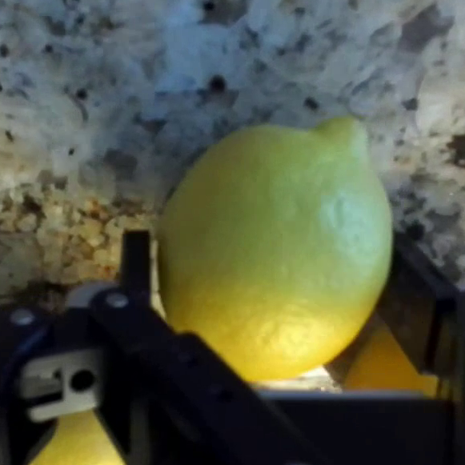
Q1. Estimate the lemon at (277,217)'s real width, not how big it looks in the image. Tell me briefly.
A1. Best guess: 6 centimeters.

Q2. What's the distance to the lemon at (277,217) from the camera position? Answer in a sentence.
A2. I'd say 13 centimeters.

